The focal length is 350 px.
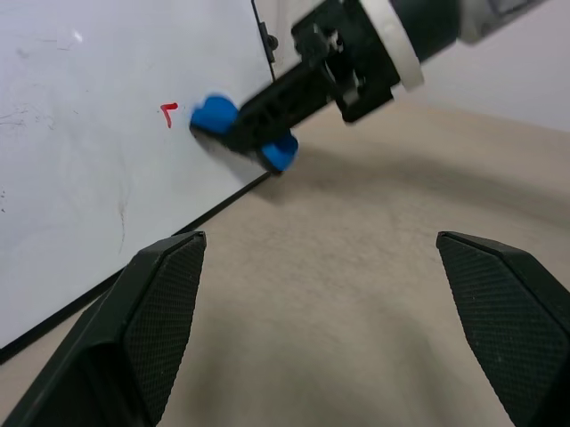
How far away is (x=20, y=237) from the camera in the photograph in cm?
13.8

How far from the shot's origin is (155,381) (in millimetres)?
70

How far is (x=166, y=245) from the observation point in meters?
0.09

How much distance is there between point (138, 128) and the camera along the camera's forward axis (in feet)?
0.61

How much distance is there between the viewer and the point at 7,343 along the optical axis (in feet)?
0.44

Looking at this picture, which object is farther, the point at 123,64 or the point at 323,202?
the point at 323,202

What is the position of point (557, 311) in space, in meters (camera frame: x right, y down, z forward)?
(0.048, 0.017, 0.062)

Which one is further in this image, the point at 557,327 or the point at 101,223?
the point at 101,223

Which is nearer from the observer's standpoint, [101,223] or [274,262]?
[101,223]

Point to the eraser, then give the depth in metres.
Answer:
[214, 113], 0.213 metres

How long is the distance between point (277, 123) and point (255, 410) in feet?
0.48

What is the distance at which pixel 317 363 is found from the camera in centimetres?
14.8

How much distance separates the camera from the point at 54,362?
56 mm

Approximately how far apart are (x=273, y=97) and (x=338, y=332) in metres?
0.13

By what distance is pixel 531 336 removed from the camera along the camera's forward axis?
6.6 cm

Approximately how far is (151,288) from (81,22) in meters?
0.16

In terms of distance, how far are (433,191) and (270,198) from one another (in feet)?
0.45

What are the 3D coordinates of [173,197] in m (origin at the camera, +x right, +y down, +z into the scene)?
(-0.065, -0.010, 0.204)
